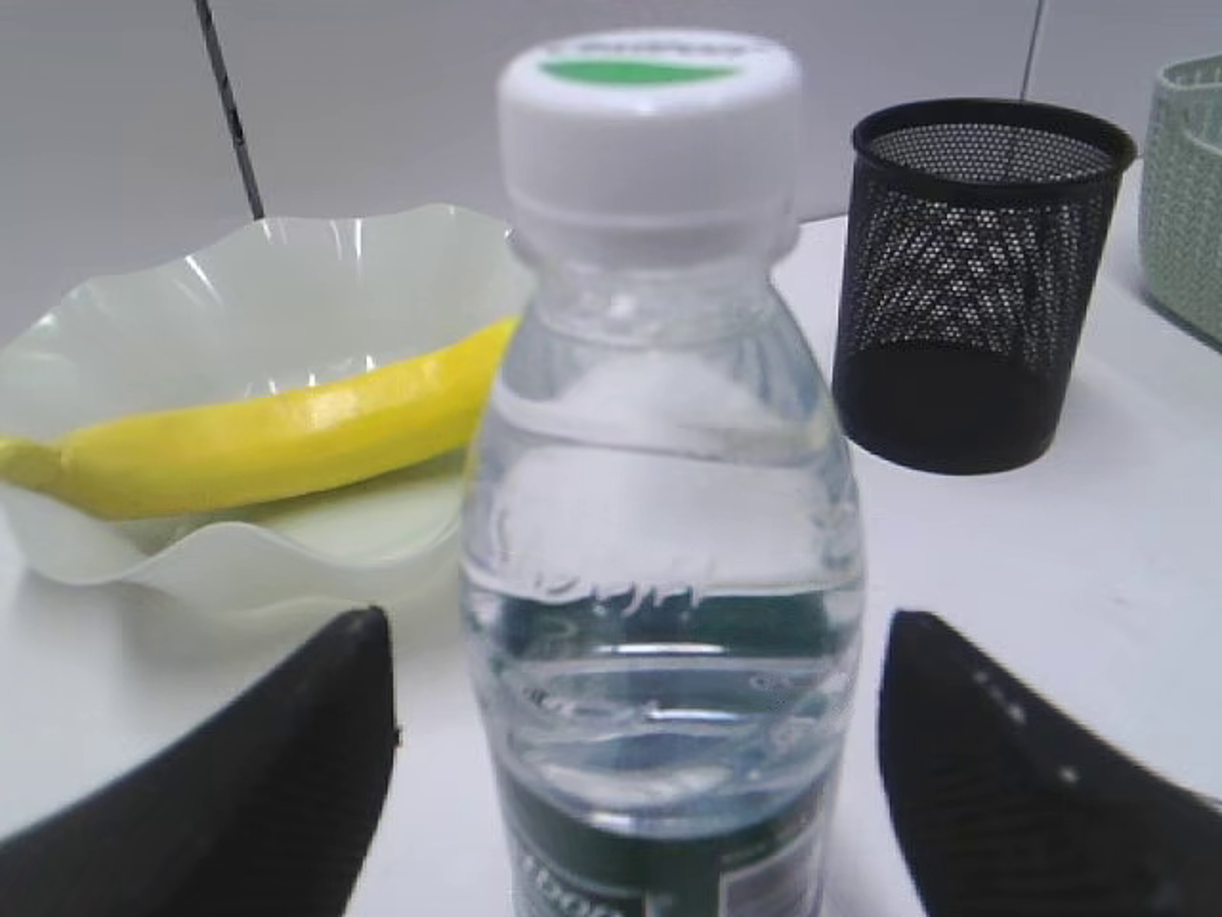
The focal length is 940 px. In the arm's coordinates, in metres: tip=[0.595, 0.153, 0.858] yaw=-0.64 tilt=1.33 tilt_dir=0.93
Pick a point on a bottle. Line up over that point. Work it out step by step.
Bottle: at (676, 667)
Going straight down, the gripper lands at: (629, 741)
Offset right in the image: about 0.007 m
Offset up in the image: about 0.006 m
Image right, in the arm's axes = (cos(yaw), sin(yaw)) = (cos(-0.64), sin(-0.64)) = (0.802, -0.597)
Image up, in the arm's axes = (-sin(yaw), cos(yaw)) = (0.597, 0.802)
Move = offset right * image right + offset up * image up = 0.007 * (0.802, -0.597) + 0.006 * (0.597, 0.802) = (0.009, 0.001) m
Target = tip + move = (0.595, 0.153) + (0.009, 0.001) = (0.604, 0.154) m
Length of the move = sqrt(0.009^2 + 0.001^2) = 0.009 m
Lined up to begin with (within 0.02 m)? 0.009 < 0.02, so yes
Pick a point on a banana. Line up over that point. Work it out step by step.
Banana: at (302, 440)
Going straight down, the gripper lands at: (629, 741)
Offset right in the image: about -0.102 m
Offset up in the image: about 0.159 m
Image right, in the arm's axes = (cos(yaw), sin(yaw)) = (cos(-0.64), sin(-0.64)) = (0.802, -0.597)
Image up, in the arm's axes = (-sin(yaw), cos(yaw)) = (0.597, 0.802)
Move = offset right * image right + offset up * image up = -0.102 * (0.802, -0.597) + 0.159 * (0.597, 0.802) = (0.013, 0.188) m
Target = tip + move = (0.595, 0.153) + (0.013, 0.188) = (0.608, 0.341) m
Length of the move = sqrt(0.013^2 + 0.188^2) = 0.188 m
Lined up to begin with (within 0.02 m)? 0.188 >= 0.02, so no
